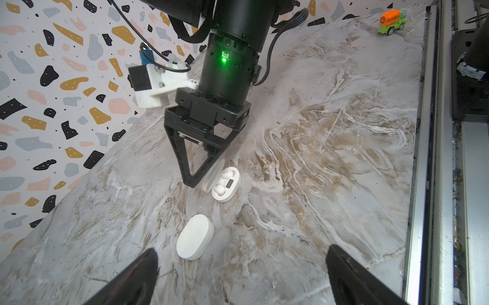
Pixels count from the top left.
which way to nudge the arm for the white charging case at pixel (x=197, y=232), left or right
left
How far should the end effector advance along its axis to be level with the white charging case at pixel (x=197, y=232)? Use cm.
11.5 cm
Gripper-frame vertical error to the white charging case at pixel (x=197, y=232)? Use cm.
down by 10.8 cm
